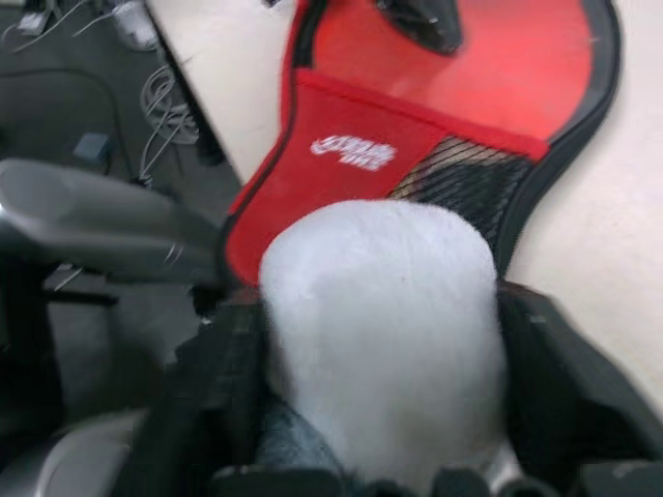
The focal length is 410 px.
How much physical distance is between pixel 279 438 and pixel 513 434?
0.046 m

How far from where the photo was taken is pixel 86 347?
927 mm

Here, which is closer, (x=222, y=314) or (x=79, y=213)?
(x=222, y=314)

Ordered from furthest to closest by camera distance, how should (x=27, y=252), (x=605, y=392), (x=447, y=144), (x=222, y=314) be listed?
1. (x=27, y=252)
2. (x=447, y=144)
3. (x=222, y=314)
4. (x=605, y=392)

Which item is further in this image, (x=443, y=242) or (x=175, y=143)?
(x=175, y=143)

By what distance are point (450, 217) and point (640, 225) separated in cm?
14.2

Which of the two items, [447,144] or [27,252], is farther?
[27,252]

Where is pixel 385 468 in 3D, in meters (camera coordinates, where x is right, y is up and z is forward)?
(0.011, -0.040, 0.074)

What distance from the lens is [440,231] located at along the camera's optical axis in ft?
0.291

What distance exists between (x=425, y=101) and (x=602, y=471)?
170 millimetres

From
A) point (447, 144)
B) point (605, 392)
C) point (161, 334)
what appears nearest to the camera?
point (605, 392)

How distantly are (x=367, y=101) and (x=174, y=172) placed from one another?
94.6 centimetres

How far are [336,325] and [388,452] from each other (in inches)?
0.99

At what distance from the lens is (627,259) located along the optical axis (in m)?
0.176

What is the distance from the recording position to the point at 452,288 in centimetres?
8.2

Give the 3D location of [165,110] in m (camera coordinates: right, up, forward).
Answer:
(-0.437, 0.374, 1.102)

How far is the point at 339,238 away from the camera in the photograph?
0.087 metres

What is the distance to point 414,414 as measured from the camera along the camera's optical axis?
76mm

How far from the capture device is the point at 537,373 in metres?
0.072

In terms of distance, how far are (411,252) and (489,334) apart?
2.3 centimetres

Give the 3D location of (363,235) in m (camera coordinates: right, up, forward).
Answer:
(0.008, 0.003, 0.087)

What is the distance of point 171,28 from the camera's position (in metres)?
0.237

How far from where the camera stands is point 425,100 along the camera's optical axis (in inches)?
7.55
